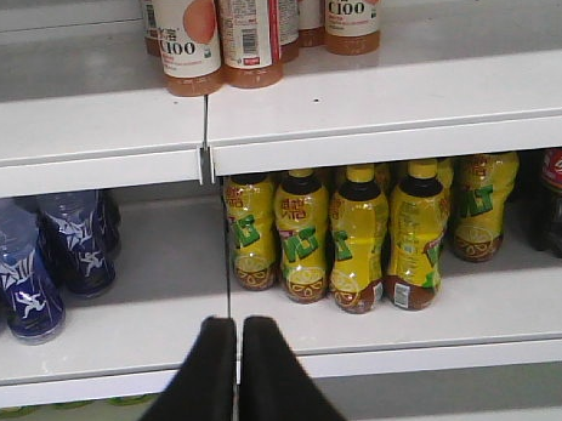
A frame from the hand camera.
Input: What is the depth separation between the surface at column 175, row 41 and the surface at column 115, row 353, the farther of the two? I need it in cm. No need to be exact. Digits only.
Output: 13
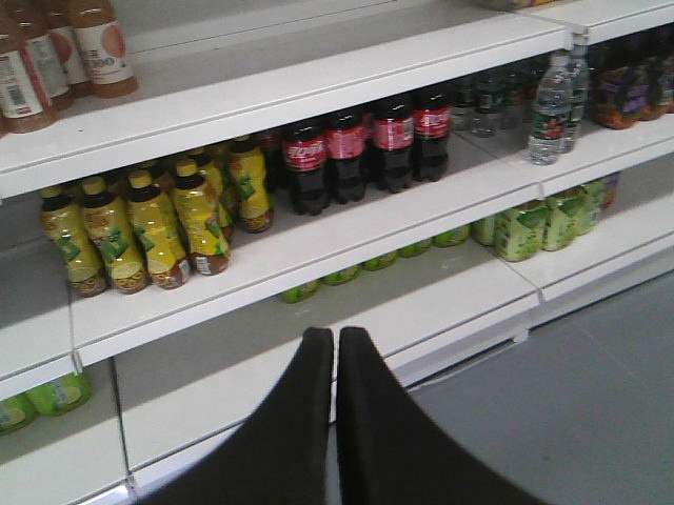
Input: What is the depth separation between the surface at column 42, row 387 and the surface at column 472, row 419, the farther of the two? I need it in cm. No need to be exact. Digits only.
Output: 15
